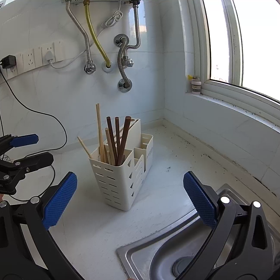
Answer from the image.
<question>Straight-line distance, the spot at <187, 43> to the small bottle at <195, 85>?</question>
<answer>About 19.2 cm.</answer>
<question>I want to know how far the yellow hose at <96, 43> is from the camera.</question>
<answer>About 37.0 cm.</answer>
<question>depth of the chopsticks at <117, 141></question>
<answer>About 19.6 cm.</answer>
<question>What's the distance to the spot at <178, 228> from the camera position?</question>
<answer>About 26.5 cm.</answer>
